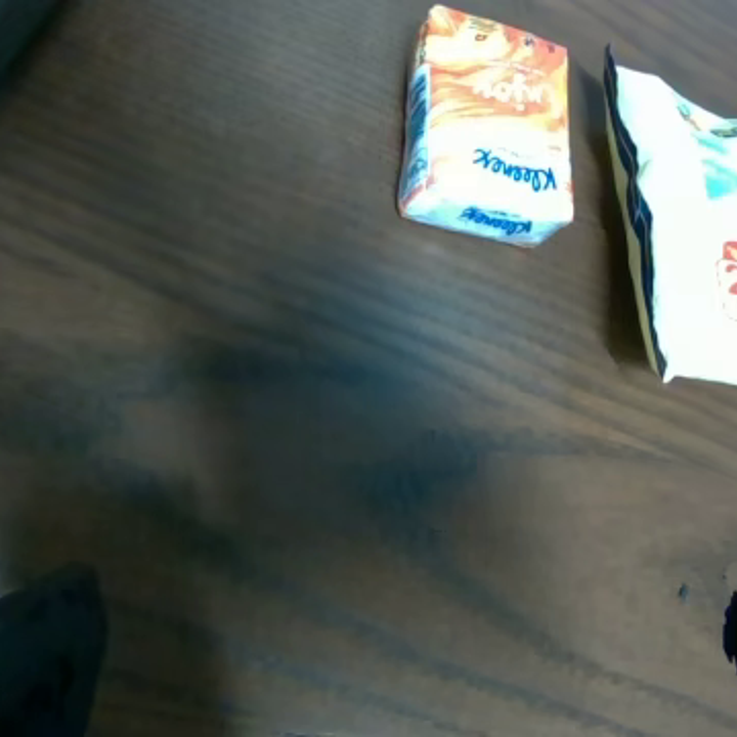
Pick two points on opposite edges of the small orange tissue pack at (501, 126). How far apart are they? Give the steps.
Actual size ≈ 5.4 cm
Edges: (406, 119), (569, 132)
Size in pixels = sqrt((569 - 406)^2 + (132 - 119)^2) = 164 px
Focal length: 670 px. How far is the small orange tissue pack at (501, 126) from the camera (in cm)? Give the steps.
Depth = focal length * actual size / size in pixels = 670 * 5.4 / 164 = 22.1 cm
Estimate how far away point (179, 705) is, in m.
0.15
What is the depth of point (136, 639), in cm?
15.6
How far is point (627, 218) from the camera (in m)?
0.23
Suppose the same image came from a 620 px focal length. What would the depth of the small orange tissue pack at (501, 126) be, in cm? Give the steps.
Depth = focal length * actual size / size in pixels = 620 * 5.4 / 164 = 20.4 cm
